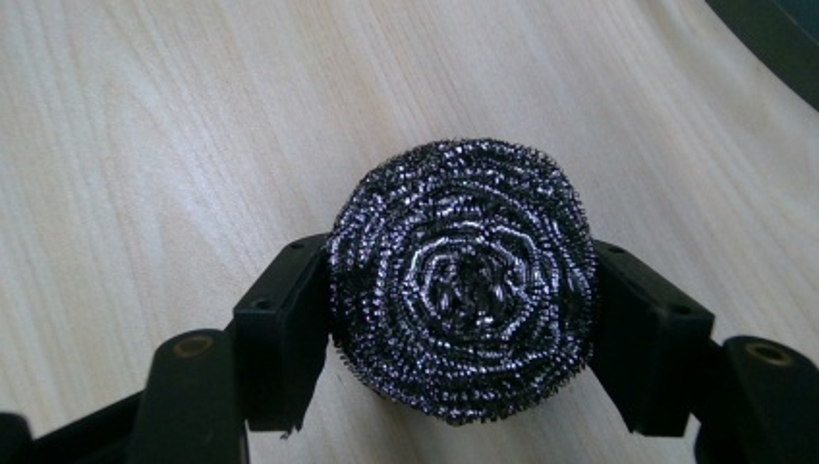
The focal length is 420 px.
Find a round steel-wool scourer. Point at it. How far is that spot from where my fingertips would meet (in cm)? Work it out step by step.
Where the fingertips would meet: at (442, 256), depth ≈ 11.2 cm
Round steel-wool scourer: at (462, 246), depth ≈ 6.7 cm
Forward = object depth − fingertip depth = 6.7 − 11.2 = -4.5 cm
Right of the fingertips ≈ 0.0 cm
Down from the fingertips ≈ -0.4 cm
Straight-line distance = √(forward² + right² + down²) = √((-4.5)² + 0.0² + (-0.4)²) = 4.5 cm
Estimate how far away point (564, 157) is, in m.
0.120
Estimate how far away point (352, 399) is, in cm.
11.5
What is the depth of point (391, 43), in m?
0.123
